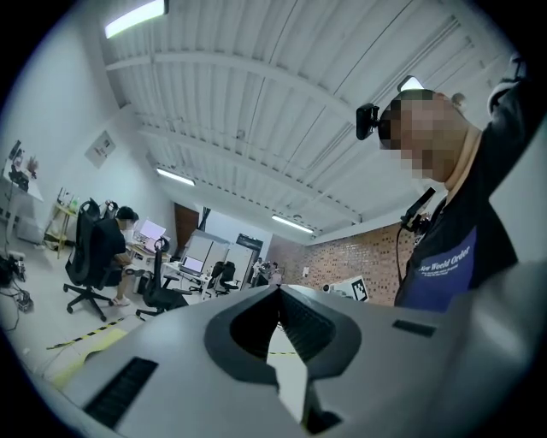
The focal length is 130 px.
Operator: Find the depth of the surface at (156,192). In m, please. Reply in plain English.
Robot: From where the picture was taken, the surface at (156,192) is about 3.46 m away.
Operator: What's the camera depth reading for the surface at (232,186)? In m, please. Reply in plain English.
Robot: The surface at (232,186) sits 3.24 m from the camera.
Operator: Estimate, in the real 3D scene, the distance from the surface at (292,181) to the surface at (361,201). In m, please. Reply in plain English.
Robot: Straight-line distance, the surface at (292,181) to the surface at (361,201): 1.50 m.
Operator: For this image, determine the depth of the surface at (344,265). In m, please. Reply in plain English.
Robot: Seen from the camera, the surface at (344,265) lies at a depth of 2.69 m.
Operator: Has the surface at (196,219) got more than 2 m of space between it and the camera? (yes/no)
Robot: yes
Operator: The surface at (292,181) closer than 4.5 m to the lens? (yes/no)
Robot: yes
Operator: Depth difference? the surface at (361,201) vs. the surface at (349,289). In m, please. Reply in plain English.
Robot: The surface at (361,201) is farther from the camera than the surface at (349,289) by 2.13 m.
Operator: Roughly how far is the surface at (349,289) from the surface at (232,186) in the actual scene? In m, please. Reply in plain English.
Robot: Taking depth into account, the surface at (349,289) and the surface at (232,186) are 3.42 m apart.
